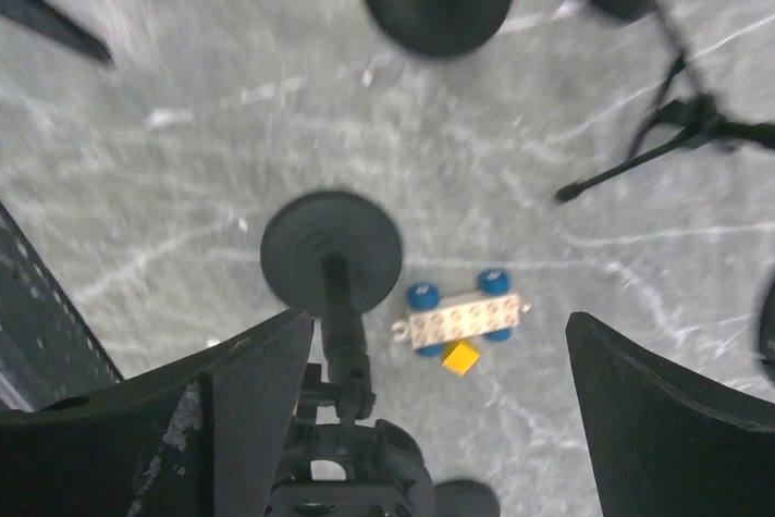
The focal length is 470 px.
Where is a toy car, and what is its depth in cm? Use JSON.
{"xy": [447, 320], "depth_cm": 40.1}
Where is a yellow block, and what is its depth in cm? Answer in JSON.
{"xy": [460, 356], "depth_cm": 42.3}
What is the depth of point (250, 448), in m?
0.107
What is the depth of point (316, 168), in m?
0.353
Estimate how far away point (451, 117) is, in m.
0.365
